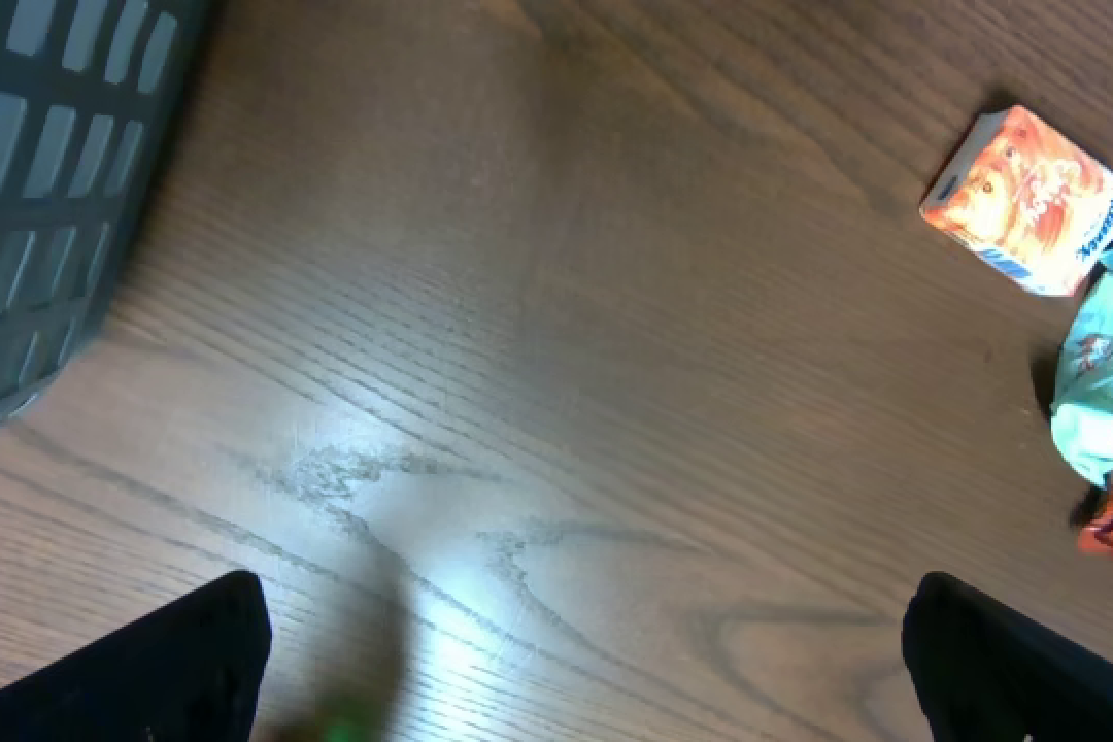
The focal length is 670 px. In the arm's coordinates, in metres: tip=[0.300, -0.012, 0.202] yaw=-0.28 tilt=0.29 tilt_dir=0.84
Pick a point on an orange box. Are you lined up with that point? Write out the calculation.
Orange box: pixel (1029, 203)
Spot straight below the gripper: (519, 355)
Error right in the picture ≈ 0.216 m
Error up in the picture ≈ 0.070 m
Picture right, in the arm's axes = (cos(yaw), sin(yaw)) = (cos(-0.28), sin(-0.28)) = (0.961, -0.276)
Picture up, in the arm's axes = (-sin(yaw), cos(yaw)) = (0.276, 0.961)
Move = error right × picture right + error up × picture up = 0.216 × (0.961, -0.276) + 0.070 × (0.276, 0.961) = (0.227, 0.008) m
Target = tip + move = (0.300, -0.012) + (0.227, 0.008) = (0.527, -0.004) m
Distance to move = √(0.227² + 0.008²) = 0.227 m
Lined up (within 0.02 m)? 0.227 ≥ 0.02, so no
